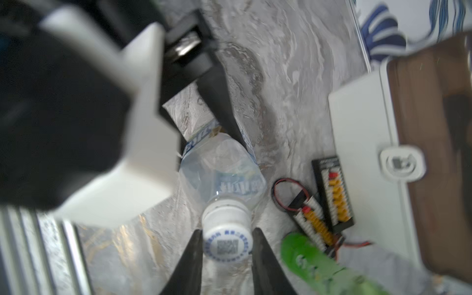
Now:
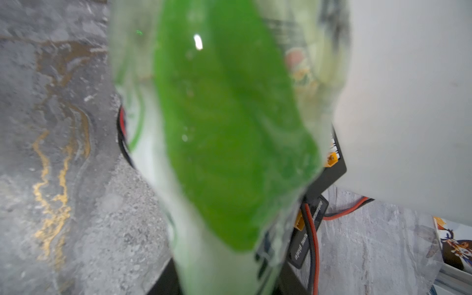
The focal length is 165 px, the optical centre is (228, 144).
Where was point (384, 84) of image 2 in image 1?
[373, 189]
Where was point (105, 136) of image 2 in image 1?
[268, 193]
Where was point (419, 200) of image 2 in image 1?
[387, 237]
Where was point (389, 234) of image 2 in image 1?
[395, 265]
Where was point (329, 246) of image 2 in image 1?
[351, 258]
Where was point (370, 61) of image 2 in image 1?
[368, 179]
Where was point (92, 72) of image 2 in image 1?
[267, 172]
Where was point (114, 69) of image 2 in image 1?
[272, 171]
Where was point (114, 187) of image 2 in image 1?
[269, 210]
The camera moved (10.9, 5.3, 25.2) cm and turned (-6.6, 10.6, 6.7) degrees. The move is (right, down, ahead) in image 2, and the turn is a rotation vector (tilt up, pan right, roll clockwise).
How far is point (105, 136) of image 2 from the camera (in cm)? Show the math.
In image 1: (268, 193)
Lens distortion: small
With the camera's turn undone = (268, 193) rotated by (6.6, -10.6, -6.7) degrees = (240, 169)
Shift in x = 240 - 105 = 135 px
Pixels from centre = 240 - 228 = 12 px
Depth = (focal length × move right - pixels from centre × move ahead) / shift = (165 × 10.9 - 12 × 25.2) / 135 = (1798.5 - 302.4) / 135 = 1496.1 / 135 = 11.1 cm
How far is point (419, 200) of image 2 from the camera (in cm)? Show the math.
In image 1: (387, 237)
Lens distortion: small, but non-square pixels can throw off triangulation
Estimated depth ≈ 12.1 cm
